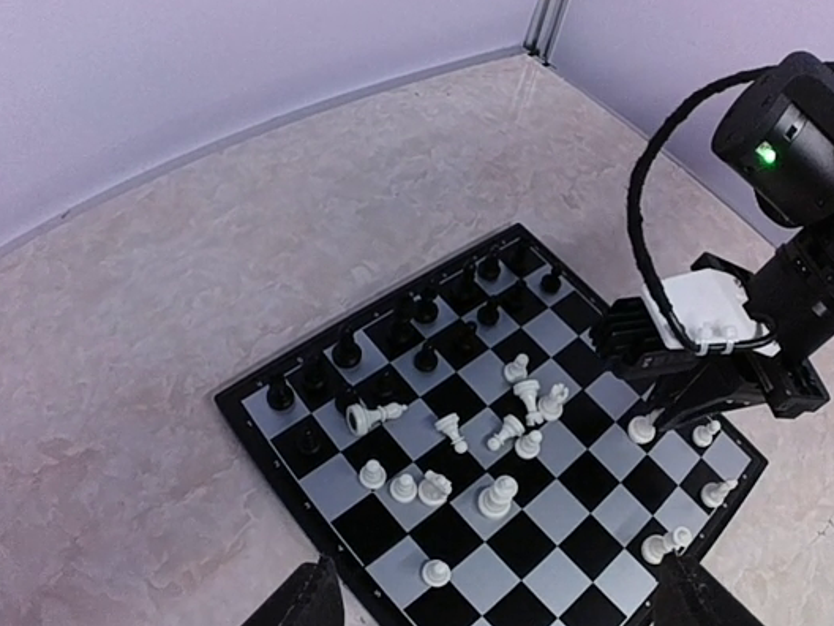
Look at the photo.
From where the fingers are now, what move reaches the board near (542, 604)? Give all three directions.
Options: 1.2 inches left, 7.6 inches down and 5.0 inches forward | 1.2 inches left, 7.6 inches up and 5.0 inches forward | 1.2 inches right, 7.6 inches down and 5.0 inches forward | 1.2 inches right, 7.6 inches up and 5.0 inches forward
1.2 inches right, 7.6 inches down and 5.0 inches forward

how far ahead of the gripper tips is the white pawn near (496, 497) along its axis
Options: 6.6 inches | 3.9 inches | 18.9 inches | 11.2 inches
6.6 inches

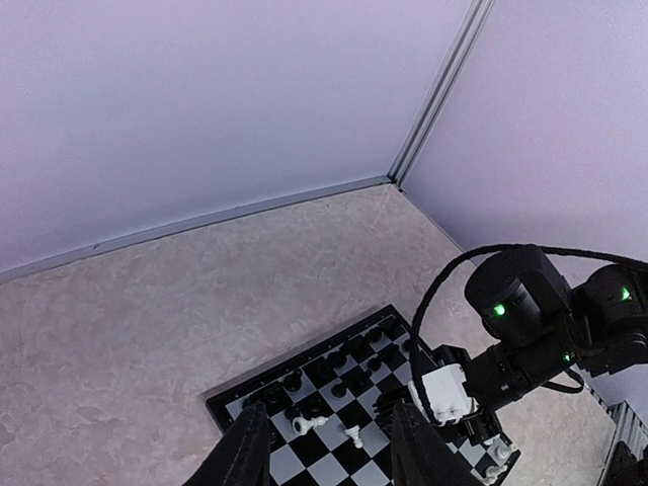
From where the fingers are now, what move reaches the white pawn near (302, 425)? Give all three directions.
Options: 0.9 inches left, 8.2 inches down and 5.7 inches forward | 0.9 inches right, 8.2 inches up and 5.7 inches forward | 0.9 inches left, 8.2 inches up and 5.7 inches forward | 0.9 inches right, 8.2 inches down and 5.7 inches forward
0.9 inches left, 8.2 inches down and 5.7 inches forward

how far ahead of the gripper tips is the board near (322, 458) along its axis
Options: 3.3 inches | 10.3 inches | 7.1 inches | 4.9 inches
4.9 inches

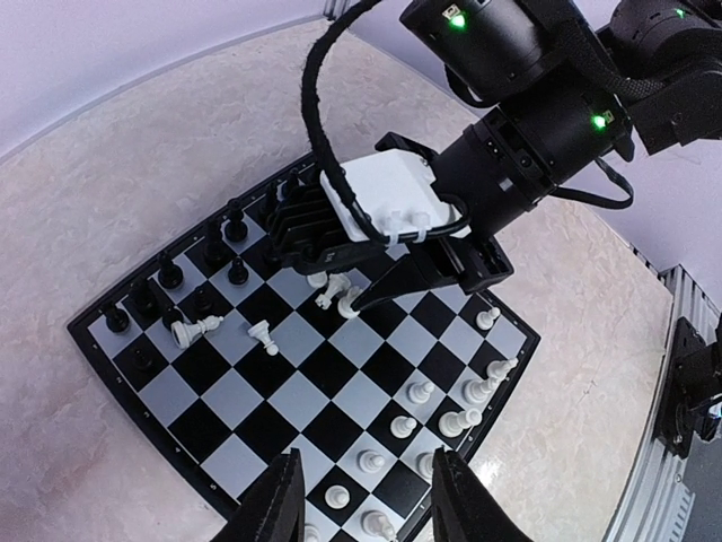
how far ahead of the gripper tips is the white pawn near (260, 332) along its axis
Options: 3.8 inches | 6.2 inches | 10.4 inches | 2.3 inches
6.2 inches

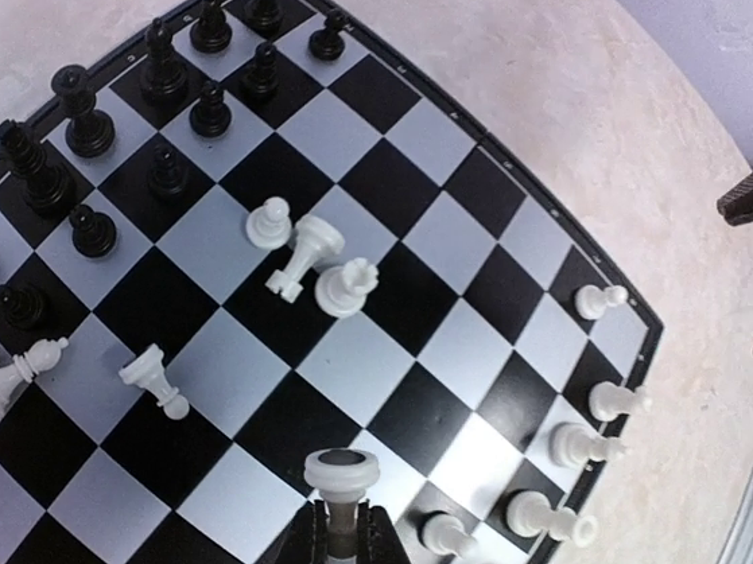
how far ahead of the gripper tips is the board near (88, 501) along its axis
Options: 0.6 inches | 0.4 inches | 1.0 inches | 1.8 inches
1.0 inches

